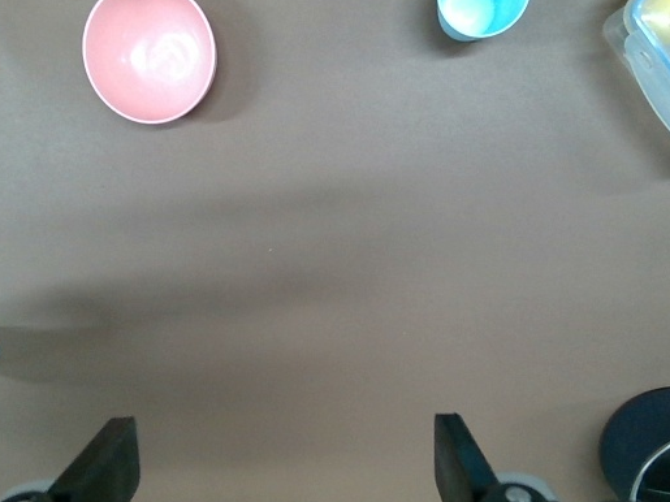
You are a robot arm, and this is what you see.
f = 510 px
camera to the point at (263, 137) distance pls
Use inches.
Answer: about 21.1 inches
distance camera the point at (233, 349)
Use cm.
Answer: about 59.8 centimetres
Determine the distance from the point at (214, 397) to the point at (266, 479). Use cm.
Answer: about 12.6 centimetres
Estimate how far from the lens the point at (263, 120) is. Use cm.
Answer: about 53.3 centimetres
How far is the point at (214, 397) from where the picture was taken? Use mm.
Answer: about 616 millimetres
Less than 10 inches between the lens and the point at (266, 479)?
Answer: no
